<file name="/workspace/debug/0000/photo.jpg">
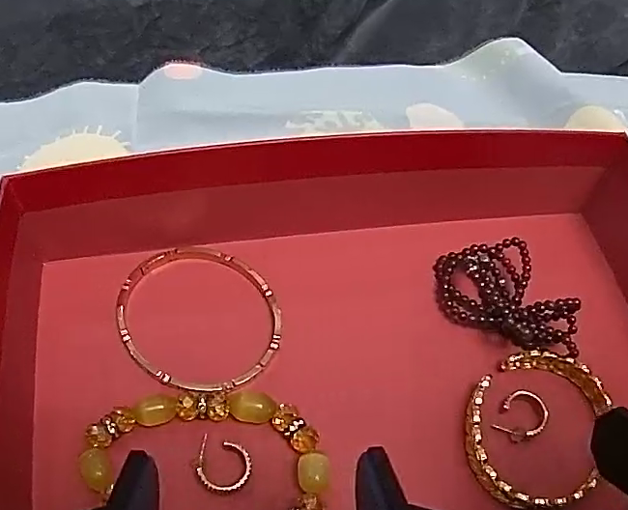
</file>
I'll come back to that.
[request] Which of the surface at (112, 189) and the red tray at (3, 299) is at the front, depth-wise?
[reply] the red tray at (3, 299)
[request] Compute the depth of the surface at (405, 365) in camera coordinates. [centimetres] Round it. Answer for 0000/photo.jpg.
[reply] approximately 20 cm
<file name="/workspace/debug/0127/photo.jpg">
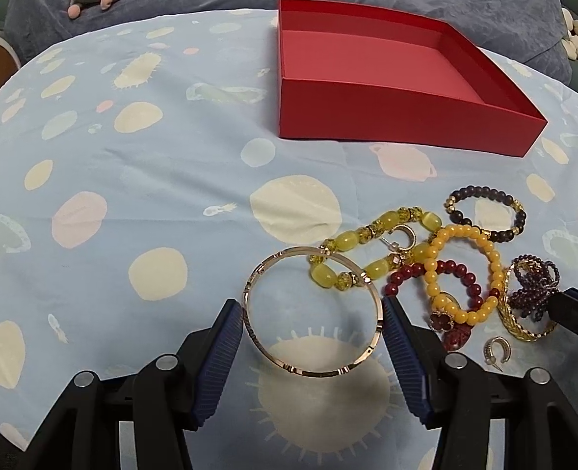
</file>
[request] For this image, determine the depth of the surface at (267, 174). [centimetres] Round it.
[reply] approximately 19 cm
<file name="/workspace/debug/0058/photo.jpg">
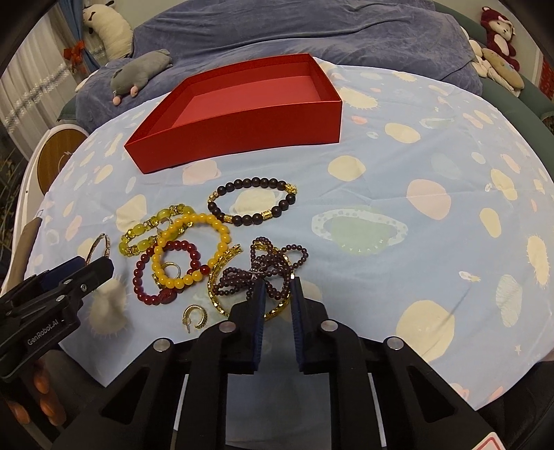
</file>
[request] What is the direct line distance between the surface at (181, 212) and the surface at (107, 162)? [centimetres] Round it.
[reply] approximately 26 cm
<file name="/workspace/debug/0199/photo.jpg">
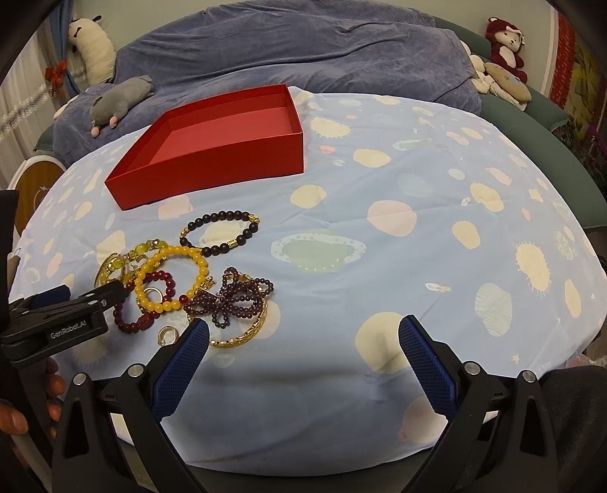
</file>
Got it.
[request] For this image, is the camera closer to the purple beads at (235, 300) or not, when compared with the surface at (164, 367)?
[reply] no
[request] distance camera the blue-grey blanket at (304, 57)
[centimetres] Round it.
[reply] approximately 89 cm
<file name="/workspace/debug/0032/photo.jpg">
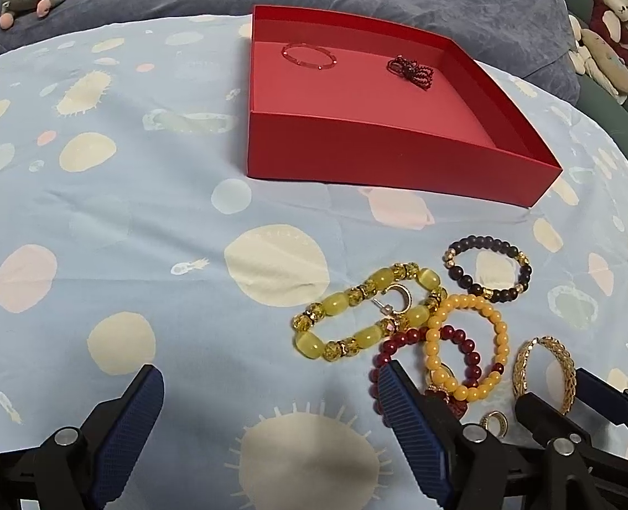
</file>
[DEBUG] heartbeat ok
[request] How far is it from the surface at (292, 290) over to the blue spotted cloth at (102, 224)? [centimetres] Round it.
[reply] approximately 12 cm
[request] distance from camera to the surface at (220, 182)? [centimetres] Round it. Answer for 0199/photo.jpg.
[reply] approximately 23 cm
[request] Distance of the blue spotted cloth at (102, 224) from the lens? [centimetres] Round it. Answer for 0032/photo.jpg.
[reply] approximately 17 cm
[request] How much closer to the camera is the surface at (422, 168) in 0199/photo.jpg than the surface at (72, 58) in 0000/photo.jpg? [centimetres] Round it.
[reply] 40 cm
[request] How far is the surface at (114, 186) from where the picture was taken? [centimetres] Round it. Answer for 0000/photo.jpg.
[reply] approximately 20 cm
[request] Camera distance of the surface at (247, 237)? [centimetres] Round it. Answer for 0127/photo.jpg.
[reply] approximately 17 cm
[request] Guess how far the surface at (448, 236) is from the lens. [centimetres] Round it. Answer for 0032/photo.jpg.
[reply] approximately 21 cm
